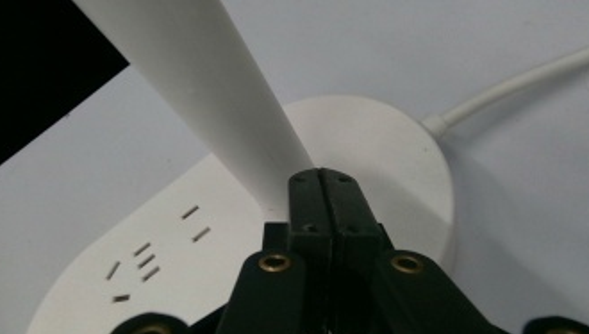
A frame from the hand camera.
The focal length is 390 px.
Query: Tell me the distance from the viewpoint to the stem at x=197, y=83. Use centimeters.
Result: 8.0
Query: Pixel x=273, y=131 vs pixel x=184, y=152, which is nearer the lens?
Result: pixel x=273, y=131
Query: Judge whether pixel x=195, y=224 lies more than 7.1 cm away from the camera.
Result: Yes
